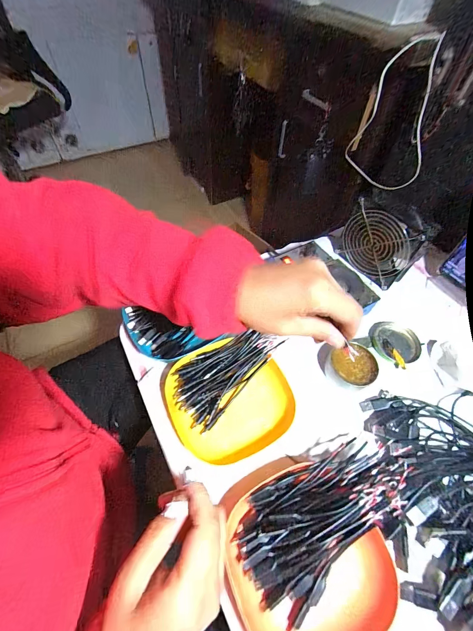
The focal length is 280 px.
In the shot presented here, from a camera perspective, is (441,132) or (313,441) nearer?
(313,441)

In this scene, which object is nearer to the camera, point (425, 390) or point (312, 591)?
point (312, 591)

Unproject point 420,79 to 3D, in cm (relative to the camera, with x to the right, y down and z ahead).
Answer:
(30.3, -38.6, 46.5)

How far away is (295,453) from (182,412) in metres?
0.14

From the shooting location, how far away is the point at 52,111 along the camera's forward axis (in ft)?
3.38

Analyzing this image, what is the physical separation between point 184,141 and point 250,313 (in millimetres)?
1054

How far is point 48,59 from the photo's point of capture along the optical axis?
932 millimetres

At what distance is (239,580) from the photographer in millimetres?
261

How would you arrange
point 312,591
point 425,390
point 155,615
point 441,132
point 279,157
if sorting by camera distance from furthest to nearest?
point 279,157 > point 441,132 > point 425,390 > point 312,591 > point 155,615

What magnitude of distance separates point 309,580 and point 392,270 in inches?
16.32

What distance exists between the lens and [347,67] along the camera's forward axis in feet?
1.74

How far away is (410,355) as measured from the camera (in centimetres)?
40.9

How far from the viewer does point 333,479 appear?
28.7 centimetres

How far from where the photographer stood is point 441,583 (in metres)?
0.26

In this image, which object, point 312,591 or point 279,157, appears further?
point 279,157

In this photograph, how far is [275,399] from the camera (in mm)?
353

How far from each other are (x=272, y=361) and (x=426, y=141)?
476mm

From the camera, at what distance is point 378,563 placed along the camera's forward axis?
27.3 centimetres

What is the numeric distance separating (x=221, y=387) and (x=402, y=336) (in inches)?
11.13

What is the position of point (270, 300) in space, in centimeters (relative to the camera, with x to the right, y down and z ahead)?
(2.7, -1.2, 22.8)

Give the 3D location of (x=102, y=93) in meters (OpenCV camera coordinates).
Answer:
(-0.494, -0.815, 1.043)

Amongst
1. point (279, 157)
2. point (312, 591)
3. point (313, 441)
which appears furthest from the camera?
point (279, 157)
